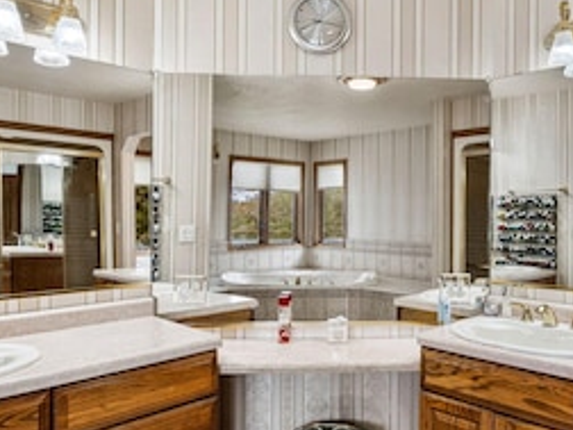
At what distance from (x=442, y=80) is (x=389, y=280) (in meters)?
0.96

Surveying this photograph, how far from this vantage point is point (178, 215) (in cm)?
245

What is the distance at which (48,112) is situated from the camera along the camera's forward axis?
2.23 metres

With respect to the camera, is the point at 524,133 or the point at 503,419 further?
the point at 524,133

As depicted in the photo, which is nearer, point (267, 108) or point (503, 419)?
point (503, 419)

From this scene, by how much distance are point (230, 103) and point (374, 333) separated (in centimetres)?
123

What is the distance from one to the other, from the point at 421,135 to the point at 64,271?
1.62 metres

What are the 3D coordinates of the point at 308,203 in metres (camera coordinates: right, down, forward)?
(0.14, -0.05, 2.46)

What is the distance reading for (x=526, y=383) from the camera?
157 cm

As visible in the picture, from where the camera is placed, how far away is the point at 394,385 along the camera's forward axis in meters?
2.37

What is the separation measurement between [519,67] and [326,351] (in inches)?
58.6

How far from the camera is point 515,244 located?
86.2 inches

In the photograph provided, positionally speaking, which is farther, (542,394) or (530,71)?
(530,71)

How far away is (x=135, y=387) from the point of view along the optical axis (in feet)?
5.87

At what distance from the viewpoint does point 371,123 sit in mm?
2406

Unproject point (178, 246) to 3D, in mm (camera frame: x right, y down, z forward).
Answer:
(-438, 139, 2458)

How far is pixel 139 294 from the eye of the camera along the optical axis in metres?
2.43

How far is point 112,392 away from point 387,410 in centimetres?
124

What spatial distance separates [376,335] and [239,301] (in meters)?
0.63

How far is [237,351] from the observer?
2.13m

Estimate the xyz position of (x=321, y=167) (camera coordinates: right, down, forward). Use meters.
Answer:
(0.20, -0.23, 2.45)
